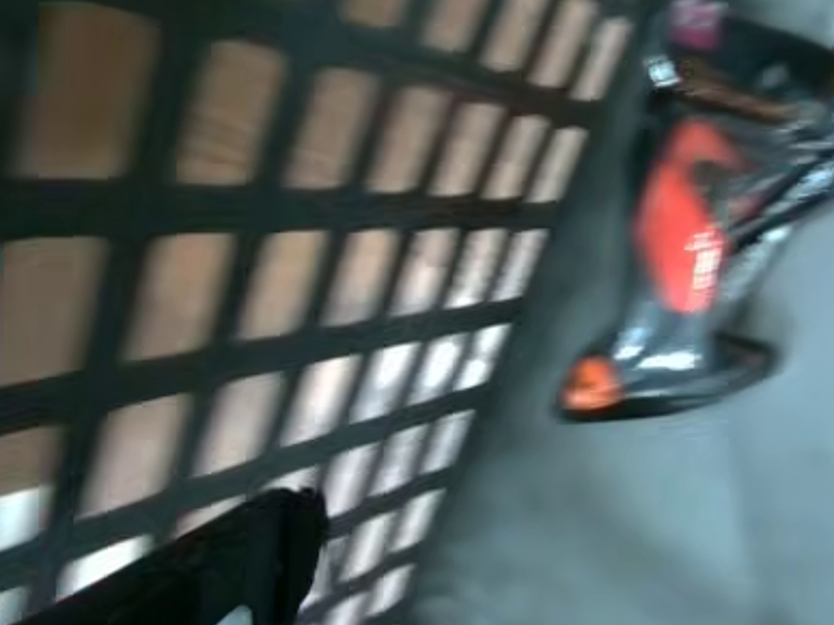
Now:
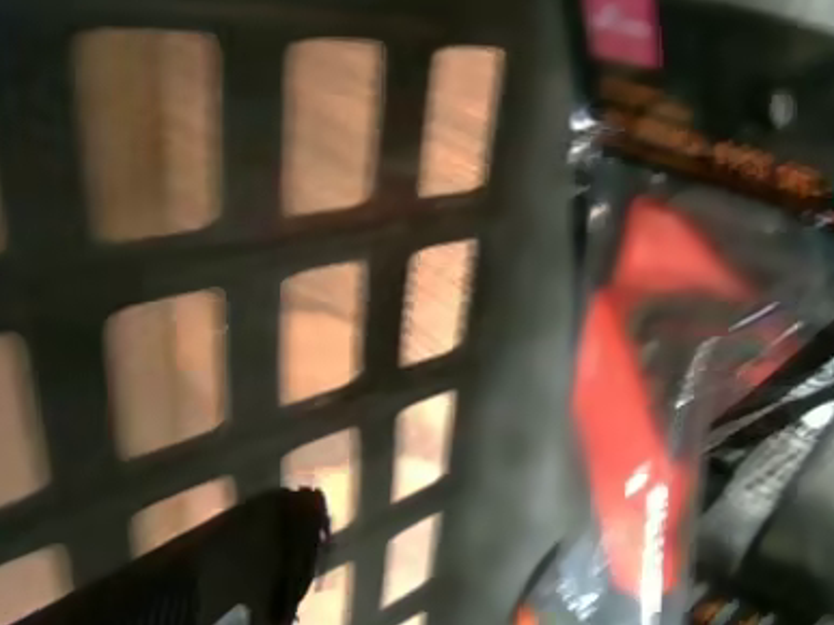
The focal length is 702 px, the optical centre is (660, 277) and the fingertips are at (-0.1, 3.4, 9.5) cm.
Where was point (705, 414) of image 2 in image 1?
[735, 218]
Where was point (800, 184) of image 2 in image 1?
[775, 112]
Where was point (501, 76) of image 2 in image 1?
[626, 44]
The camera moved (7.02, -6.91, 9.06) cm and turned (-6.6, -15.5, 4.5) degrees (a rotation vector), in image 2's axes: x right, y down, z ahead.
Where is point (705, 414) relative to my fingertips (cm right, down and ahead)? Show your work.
Match in image 1: (735, 218)
Lens distortion: small
Without the rotation = (735, 218) rotated by (6.6, 15.5, -4.5) degrees = (932, 114)
Parallax in y = 114 - 414 = -300 px
Pixels from centre = 114 - 277 = -163 px
Depth = (focal length · move down - pixels from centre · move ahead) / parallax = (702 · (-6.91) - (-163) · 9.06) / (-300) = (-4850.82 - (-1476.78)) / (-300) = -3374.04 / (-300) = 11.2 cm
Right of the camera = (x - centre x) · depth / focal length = (705 - 660) · 11.2 / 702 = 0.7 cm
Down from the camera = (y - centre y) · depth / focal length = (414 - 277) · 11.2 / 702 = 2.2 cm
From the fingertips = (right, down, depth) - fingertips = (0.7, 2.2, 11.2) - (-0.1, 3.4, 9.5) = (0.8, -1.2, 1.7) cm
Between the fingers? no
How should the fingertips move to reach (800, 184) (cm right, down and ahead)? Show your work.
Match in image 1: (775, 112)
Lens distortion: small
Without the rotation = (775, 112) rotated by (6.6, 15.5, -4.5) degrees = (974, -13)
Parallax in y = -13 - 184 = -197 px
Pixels from centre = -13 - 277 = -290 px
Depth = (focal length · move down - pixels from centre · move ahead) / parallax = (702 · (-6.91) - (-290) · 9.06) / (-197) = (-4850.82 - (-2627.4)) / (-197) = -2223.42 / (-197) = 11.3 cm
Right of the camera = (x - centre x) · depth / focal length = (800 - 660) · 11.3 / 702 = 2.3 cm
Down from the camera = (y - centre y) · depth / focal length = (184 - 277) · 11.3 / 702 = -1.5 cm
From the fingertips = (right, down, depth) - fingertips = (2.3, -1.5, 11.3) - (-0.1, 3.4, 9.5) = (2.4, -4.9, 1.8) cm
Between the fingers? no
